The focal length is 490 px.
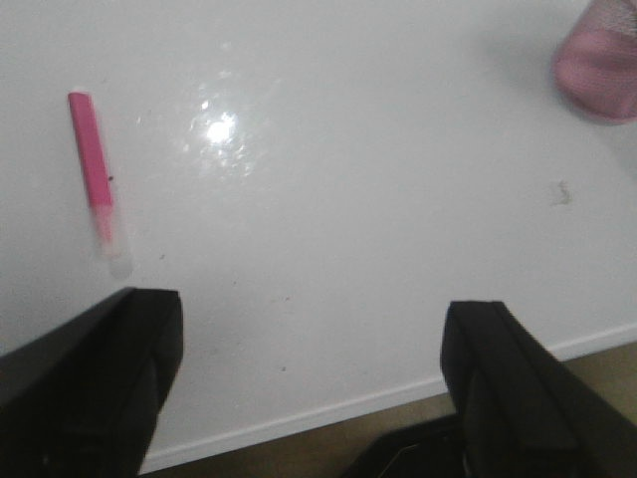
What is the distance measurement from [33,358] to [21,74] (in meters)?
0.38

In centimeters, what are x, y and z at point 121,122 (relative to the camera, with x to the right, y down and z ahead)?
(-14.6, -6.9, 36.2)

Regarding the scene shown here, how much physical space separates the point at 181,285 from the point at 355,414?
0.14 meters

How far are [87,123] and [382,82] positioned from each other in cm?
21.8

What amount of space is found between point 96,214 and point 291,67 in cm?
17.8

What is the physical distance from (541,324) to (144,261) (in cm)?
26.0

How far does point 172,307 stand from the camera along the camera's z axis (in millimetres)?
101

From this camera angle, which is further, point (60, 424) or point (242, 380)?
point (242, 380)

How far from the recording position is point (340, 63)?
1.238 ft

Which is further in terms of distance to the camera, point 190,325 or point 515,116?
point 515,116

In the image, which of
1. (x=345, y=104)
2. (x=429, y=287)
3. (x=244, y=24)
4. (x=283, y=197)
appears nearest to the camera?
(x=429, y=287)

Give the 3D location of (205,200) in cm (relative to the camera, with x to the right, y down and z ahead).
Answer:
(-8.0, -1.1, 34.1)

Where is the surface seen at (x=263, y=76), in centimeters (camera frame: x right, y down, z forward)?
(-4.3, -10.8, 37.5)

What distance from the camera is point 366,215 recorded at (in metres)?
0.34

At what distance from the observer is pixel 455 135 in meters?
0.35

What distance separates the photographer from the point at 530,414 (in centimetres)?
7.4

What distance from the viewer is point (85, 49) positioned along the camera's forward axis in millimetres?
386

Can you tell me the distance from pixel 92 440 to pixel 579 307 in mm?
315

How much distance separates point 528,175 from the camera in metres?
0.34

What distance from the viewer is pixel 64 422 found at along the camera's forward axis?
72 mm

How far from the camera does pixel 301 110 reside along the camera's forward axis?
14.33 inches

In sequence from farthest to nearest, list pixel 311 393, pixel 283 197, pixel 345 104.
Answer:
pixel 345 104
pixel 283 197
pixel 311 393

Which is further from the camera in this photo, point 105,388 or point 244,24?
point 244,24
